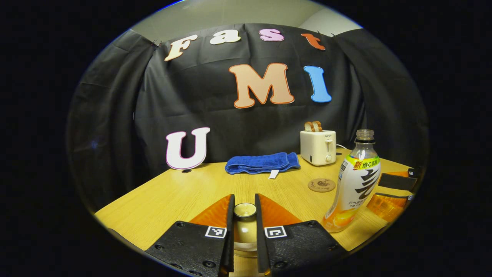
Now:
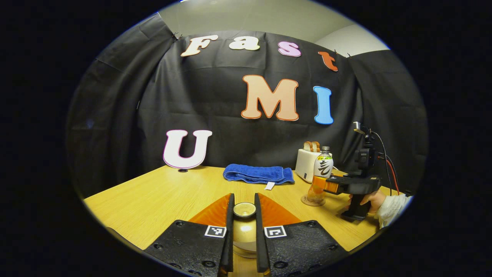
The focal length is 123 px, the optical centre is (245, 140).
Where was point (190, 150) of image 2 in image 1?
[191, 150]
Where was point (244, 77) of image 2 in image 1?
[231, 69]
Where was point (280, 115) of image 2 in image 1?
[274, 99]
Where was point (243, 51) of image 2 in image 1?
[225, 44]
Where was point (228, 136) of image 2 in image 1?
[227, 129]
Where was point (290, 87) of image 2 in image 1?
[280, 71]
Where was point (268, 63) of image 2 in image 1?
[252, 51]
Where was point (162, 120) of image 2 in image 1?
[160, 125]
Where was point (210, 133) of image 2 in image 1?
[207, 129]
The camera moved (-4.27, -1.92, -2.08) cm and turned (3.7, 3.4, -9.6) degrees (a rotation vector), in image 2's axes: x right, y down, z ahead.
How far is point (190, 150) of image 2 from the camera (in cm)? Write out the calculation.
In image 1: (191, 150)
Lens distortion: too large to triangulate
Depth ≈ 72.8 cm
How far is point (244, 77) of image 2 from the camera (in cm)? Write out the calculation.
In image 1: (231, 69)
Lens distortion: too large to triangulate
Depth ≈ 66.6 cm
